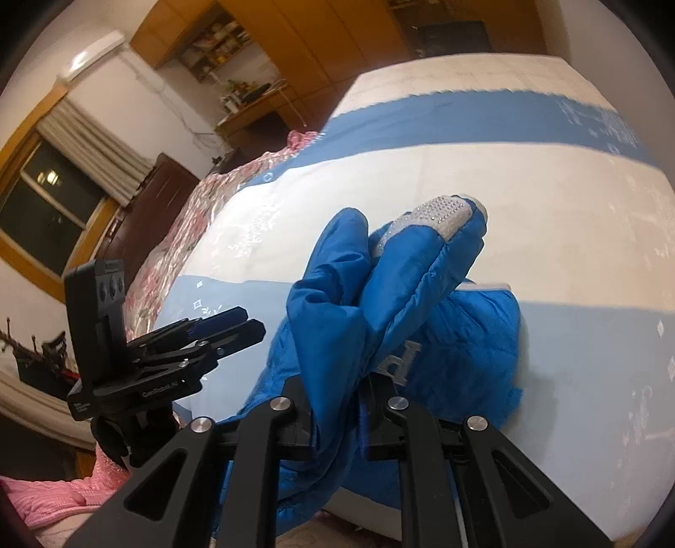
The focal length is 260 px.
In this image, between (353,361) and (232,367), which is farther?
(232,367)

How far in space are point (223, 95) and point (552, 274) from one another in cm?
326.2

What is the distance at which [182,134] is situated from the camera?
2006 mm

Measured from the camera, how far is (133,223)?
174.1 cm

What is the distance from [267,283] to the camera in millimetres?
545

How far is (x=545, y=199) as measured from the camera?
0.339 meters

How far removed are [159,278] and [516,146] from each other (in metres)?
2.096

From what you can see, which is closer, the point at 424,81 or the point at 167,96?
the point at 424,81

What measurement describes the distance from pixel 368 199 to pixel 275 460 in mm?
527

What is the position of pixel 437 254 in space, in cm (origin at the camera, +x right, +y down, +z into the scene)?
(3.9, -1.3, 9.8)

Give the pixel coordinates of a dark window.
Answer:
(50, 197)

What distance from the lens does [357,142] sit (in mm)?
662

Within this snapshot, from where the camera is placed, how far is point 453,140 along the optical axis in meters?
0.502

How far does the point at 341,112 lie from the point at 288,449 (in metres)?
1.043

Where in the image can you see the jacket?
(337, 287)

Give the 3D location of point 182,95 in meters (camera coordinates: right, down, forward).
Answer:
(-1.664, -2.043, 1.827)

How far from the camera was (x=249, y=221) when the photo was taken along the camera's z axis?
708 mm

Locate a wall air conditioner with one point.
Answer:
(93,55)

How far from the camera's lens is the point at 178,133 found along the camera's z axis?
6.451ft

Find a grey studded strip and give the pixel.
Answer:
(438, 210)

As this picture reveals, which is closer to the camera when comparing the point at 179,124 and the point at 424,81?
the point at 424,81
